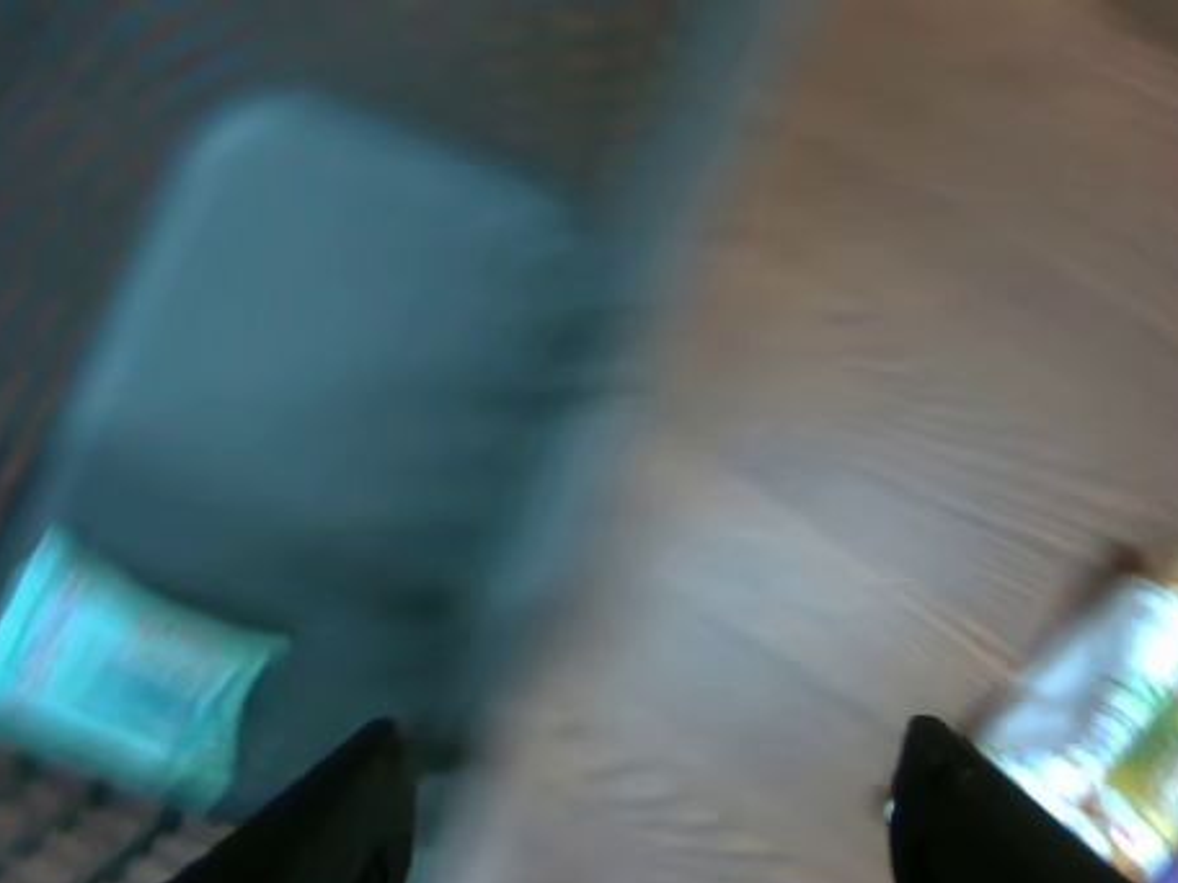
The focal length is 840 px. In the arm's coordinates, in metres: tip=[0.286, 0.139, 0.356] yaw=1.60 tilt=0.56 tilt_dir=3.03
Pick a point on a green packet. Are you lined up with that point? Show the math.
Green packet: pixel (114, 675)
Going straight down, the gripper lands at: (575, 591)
Offset right in the image ~ -0.229 m
Offset up in the image ~ -0.043 m
Image right, in the arm's axes = (cos(yaw), sin(yaw)) = (cos(1.60), sin(1.60)) = (-0.029, 1.000)
Image up, in the arm's axes = (-sin(yaw), cos(yaw)) = (-1.000, -0.029)
Move = offset right * image right + offset up * image up = -0.229 * (-0.029, 1.000) + (-0.043) * (-1.000, -0.029) = (0.050, -0.228) m
New position = tip + move = (0.286, 0.139) + (0.050, -0.228) = (0.336, -0.089) m
Length of the move = sqrt(0.050**2 + (-0.228)**2) = 0.233 m
Lined up (within 0.02 m)? 0.233 >= 0.02, so no
